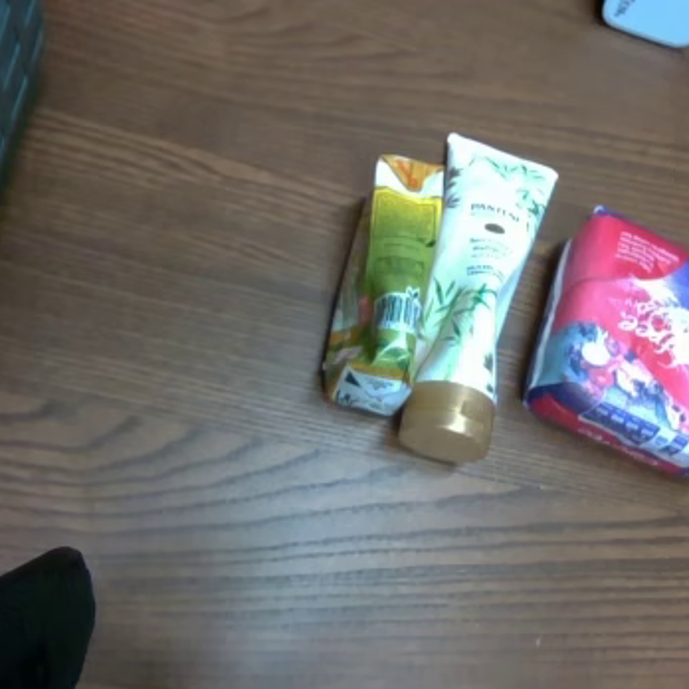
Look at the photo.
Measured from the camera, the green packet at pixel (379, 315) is 31.1 centimeters away.
